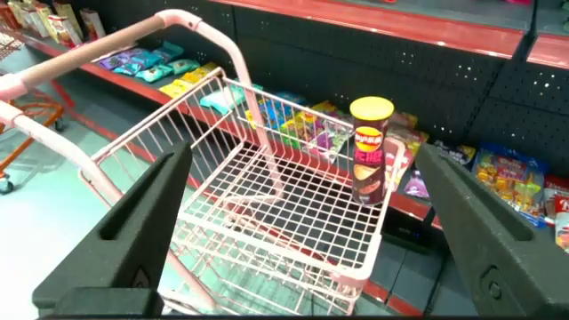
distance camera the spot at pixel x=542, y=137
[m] ~0.737 m
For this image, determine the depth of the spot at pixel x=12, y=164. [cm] ~156.7 cm
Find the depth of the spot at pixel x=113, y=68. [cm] ~122.6 cm
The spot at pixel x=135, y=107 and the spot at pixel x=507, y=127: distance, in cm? ~176.7 cm
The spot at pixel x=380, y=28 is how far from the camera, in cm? ~52.5 cm
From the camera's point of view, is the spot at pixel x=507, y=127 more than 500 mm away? yes
